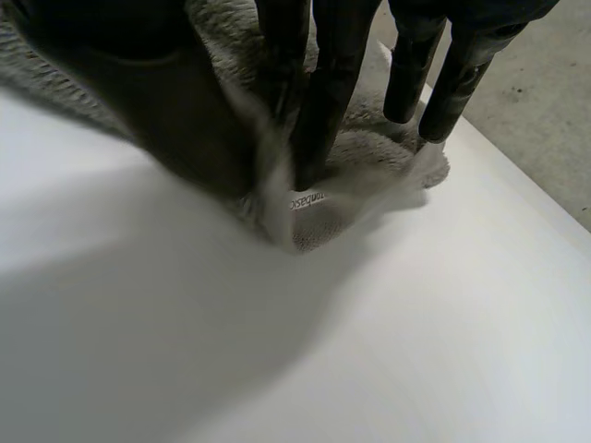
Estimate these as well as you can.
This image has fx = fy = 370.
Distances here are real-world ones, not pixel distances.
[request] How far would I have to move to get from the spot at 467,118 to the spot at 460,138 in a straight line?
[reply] ~5.2 inches
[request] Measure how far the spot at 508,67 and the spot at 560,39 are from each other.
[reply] About 2.6 inches apart.
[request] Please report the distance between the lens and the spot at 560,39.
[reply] The spot at 560,39 sits about 19.6 inches away.
